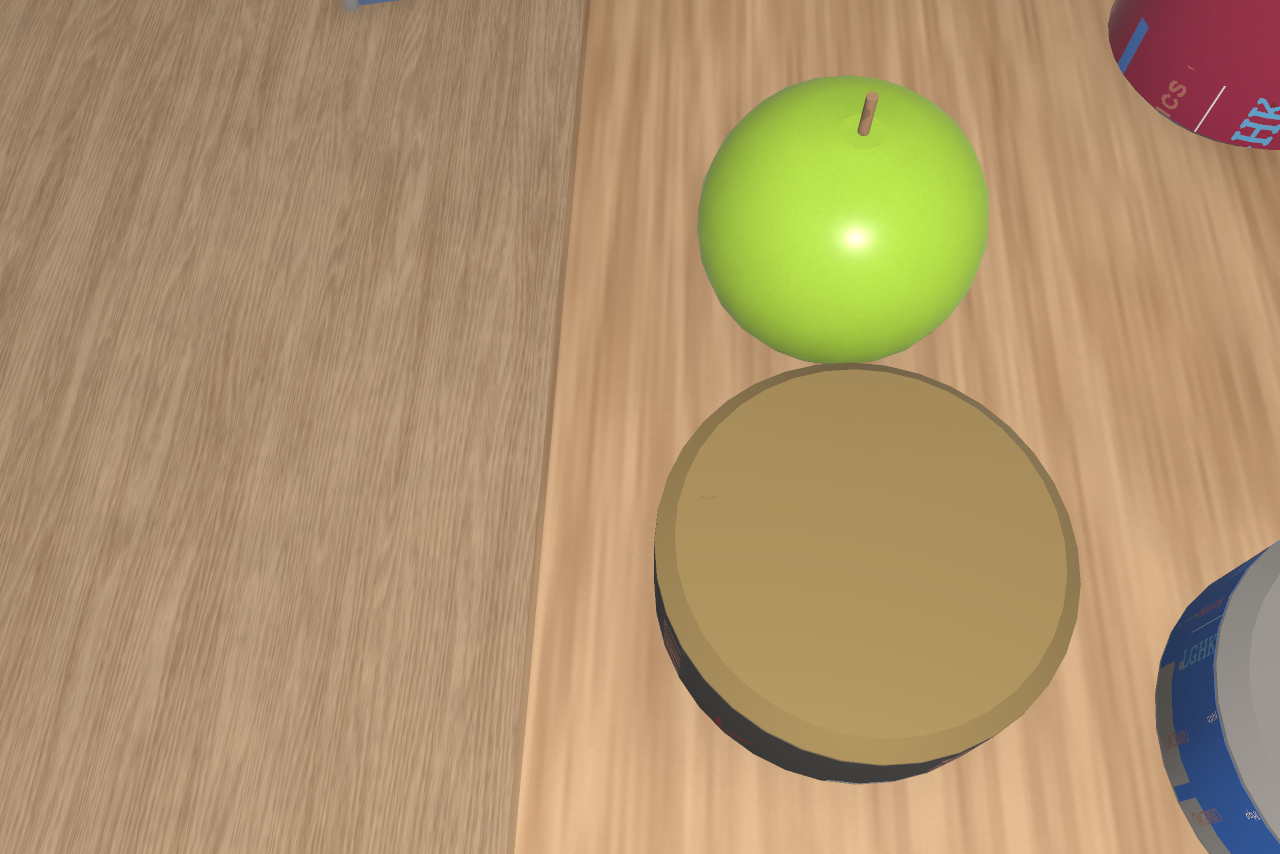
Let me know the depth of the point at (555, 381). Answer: 262 millimetres.
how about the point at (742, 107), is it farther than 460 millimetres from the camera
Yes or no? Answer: No.
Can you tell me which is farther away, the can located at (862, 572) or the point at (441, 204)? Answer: The point at (441, 204).
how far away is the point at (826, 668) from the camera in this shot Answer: 194 millimetres.
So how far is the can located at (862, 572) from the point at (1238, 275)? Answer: 151 millimetres.
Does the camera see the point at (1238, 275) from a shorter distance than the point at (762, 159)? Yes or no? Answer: No.
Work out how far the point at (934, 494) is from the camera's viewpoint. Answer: 209 millimetres.
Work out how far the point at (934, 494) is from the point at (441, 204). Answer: 1127 millimetres.
